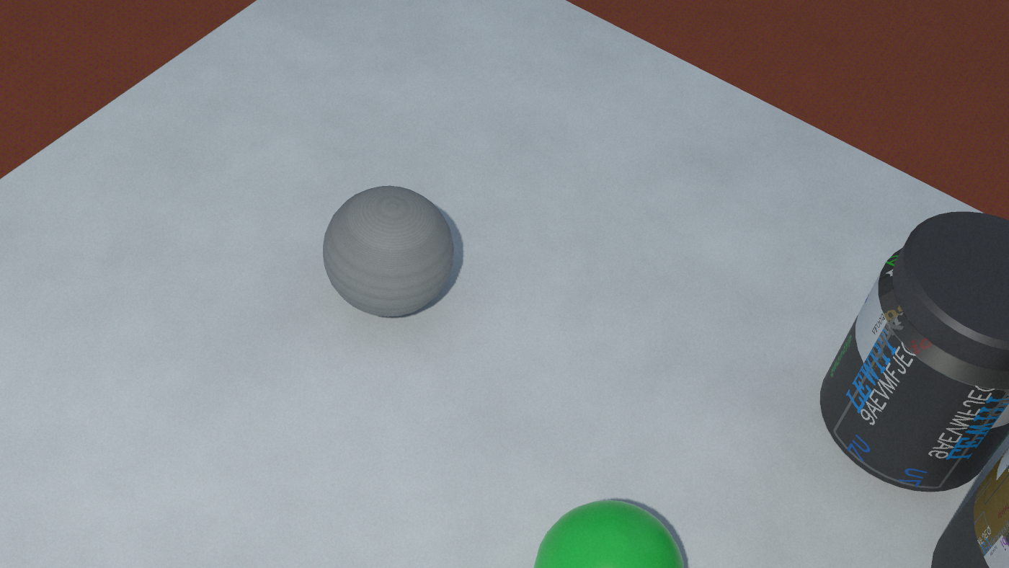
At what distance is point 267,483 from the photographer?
1.550 ft

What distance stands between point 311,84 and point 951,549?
0.35 meters

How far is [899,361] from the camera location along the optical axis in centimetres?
46.1

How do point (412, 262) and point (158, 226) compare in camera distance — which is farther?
point (158, 226)

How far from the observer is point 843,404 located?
49.9 centimetres

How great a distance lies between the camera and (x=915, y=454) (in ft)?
1.58

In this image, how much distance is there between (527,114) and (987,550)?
0.29 meters

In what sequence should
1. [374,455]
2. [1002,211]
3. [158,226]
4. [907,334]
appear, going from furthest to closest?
1. [1002,211]
2. [158,226]
3. [374,455]
4. [907,334]

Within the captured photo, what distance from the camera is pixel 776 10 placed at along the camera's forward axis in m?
1.74

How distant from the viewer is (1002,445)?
527 mm

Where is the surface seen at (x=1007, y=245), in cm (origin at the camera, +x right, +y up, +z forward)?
(18.1, 1.4, 46.6)

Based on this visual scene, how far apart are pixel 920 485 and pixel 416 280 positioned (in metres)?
0.21

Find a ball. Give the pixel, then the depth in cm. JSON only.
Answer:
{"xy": [388, 251], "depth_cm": 49.1}

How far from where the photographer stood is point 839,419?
504 millimetres

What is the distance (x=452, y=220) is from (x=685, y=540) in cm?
17.6

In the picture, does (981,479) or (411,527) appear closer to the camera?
(411,527)

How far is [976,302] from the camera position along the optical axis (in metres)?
0.45

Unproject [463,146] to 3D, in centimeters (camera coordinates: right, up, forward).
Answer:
(-1.9, 6.4, 60.0)
